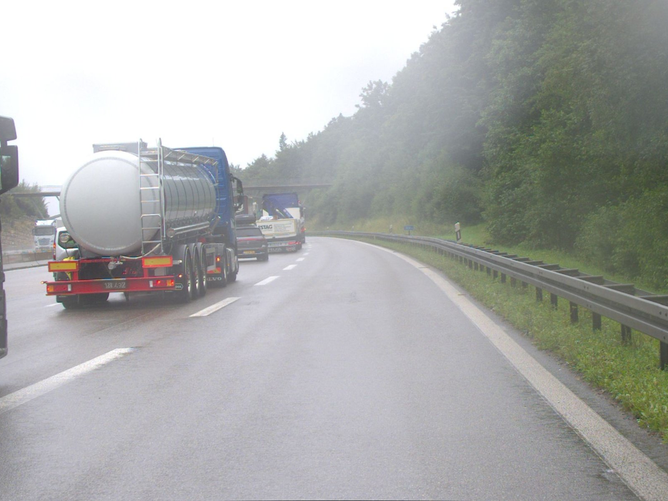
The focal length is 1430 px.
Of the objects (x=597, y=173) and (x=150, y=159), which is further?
(x=597, y=173)

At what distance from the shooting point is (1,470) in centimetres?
890

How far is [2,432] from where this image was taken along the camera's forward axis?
1052 centimetres

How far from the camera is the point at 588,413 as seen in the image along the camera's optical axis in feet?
36.3

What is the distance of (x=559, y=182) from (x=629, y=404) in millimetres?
47610

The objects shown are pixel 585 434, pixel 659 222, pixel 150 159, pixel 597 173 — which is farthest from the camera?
pixel 597 173

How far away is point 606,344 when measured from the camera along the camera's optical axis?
14939 mm

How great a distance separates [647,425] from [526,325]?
353 inches

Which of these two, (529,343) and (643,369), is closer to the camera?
(643,369)

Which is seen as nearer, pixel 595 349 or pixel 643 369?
pixel 643 369

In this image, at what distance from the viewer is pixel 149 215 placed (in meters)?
26.8

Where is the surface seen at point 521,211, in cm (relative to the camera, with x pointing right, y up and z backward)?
(937, 193, -7148)

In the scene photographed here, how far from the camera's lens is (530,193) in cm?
6503

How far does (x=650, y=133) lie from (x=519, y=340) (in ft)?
76.0

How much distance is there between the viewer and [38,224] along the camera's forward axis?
26764mm

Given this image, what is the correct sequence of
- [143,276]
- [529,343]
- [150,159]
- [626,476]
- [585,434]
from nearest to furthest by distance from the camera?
[626,476] → [585,434] → [529,343] → [150,159] → [143,276]

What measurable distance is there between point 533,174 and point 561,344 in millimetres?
49951

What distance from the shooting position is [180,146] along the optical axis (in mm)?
31733

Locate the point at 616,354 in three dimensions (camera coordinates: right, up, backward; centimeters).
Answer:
(287, -105, -1453)

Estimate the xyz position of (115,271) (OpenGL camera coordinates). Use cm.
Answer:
(-440, -43, -2887)

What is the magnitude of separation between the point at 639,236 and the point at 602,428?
31394 millimetres

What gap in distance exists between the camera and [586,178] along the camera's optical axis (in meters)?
59.4

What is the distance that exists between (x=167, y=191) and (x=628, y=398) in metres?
16.5
